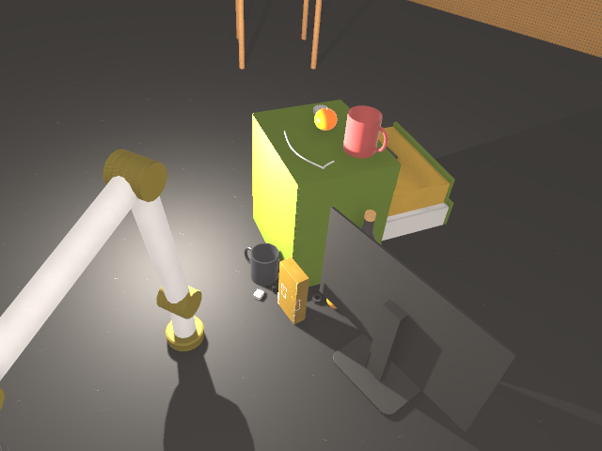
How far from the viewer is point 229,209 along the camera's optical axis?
1744 mm

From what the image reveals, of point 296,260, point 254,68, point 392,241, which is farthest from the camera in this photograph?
point 254,68

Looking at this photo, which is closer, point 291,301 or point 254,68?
point 291,301

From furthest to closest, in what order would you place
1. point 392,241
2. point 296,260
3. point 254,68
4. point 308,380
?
point 254,68 > point 392,241 > point 296,260 > point 308,380

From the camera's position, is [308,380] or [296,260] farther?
[296,260]

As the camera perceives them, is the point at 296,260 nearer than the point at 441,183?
Yes

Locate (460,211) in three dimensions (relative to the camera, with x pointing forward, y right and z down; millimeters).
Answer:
(1817, 592, -51)

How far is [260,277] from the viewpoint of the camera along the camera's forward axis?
1474 mm

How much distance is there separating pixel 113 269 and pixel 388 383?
0.887 m

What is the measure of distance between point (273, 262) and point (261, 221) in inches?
8.67

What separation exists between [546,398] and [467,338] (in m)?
0.488

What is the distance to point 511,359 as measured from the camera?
910mm

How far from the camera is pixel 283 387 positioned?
1.258 meters

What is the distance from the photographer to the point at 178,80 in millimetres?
2423

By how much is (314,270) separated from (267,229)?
8.70 inches

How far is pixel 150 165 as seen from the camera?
868 mm

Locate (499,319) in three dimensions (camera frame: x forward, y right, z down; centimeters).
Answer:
(146.1, 59.1, 28.2)

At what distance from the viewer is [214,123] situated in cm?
215.5

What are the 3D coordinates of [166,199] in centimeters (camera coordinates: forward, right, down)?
(176.4, -48.3, -9.3)

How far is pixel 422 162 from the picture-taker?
5.101 feet

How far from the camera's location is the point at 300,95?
2.389 meters

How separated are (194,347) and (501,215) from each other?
120.3 cm

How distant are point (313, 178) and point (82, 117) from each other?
1.367 metres
